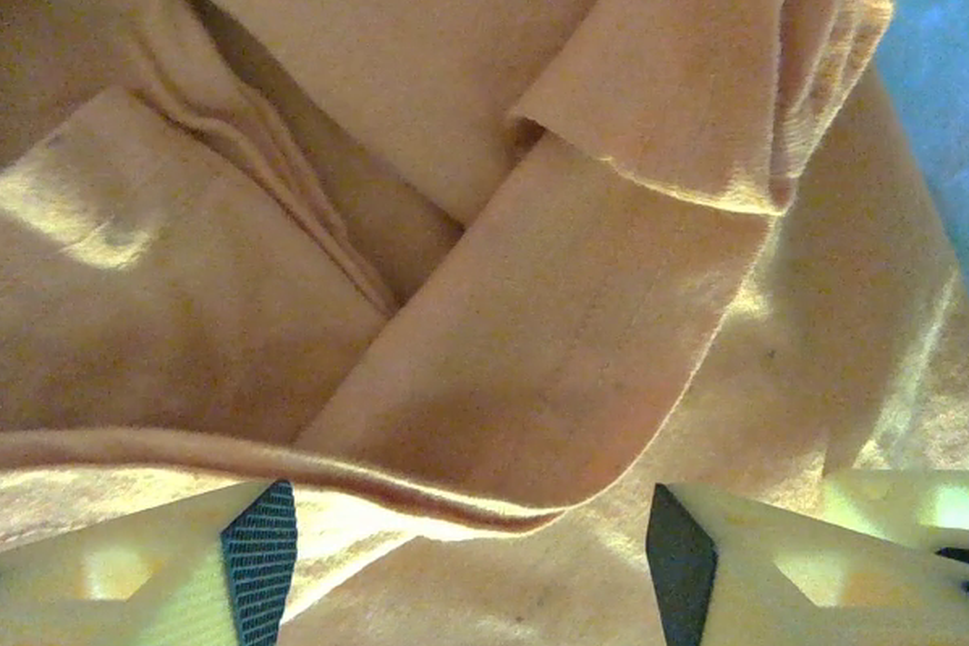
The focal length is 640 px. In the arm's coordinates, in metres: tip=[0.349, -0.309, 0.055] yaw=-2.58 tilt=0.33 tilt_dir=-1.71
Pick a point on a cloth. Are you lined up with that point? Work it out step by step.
Cloth: at (479, 214)
Going straight down, the gripper lands at: (450, 422)
Offset right in the image ≈ 0.007 m
Offset up in the image ≈ 0.035 m
Image right, in the arm's axes = (cos(yaw), sin(yaw)) = (cos(-2.58), sin(-2.58)) = (-0.846, -0.533)
Image up, in the arm's axes = (-sin(yaw), cos(yaw)) = (0.533, -0.846)
Move = offset right × image right + offset up × image up = 0.007 × (-0.846, -0.533) + 0.035 × (0.533, -0.846) = (0.013, -0.033) m
New position = tip + move = (0.349, -0.309) + (0.013, -0.033) = (0.362, -0.342) m
Distance to move = √(0.013² + (-0.033)²) = 0.035 m
Lined up (within 0.02 m)? 0.035 ≥ 0.02, so no
